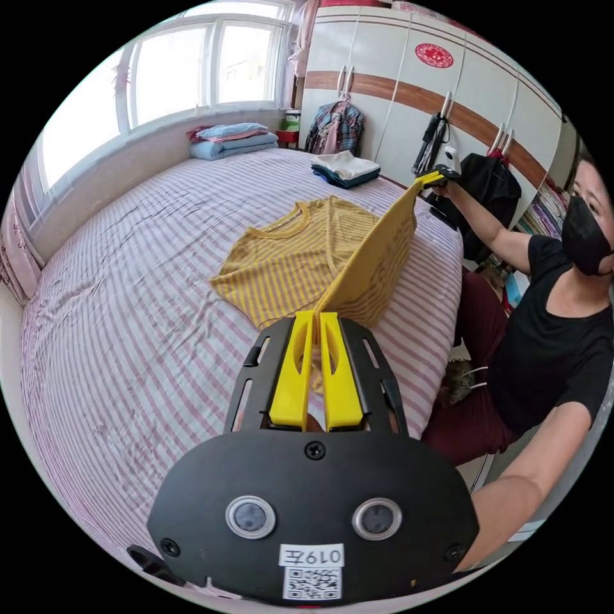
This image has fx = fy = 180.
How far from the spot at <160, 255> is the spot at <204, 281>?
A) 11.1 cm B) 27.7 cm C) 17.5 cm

B)

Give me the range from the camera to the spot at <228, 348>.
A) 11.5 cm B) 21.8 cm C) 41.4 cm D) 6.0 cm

C)

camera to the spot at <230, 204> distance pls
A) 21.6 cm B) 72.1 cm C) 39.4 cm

B)

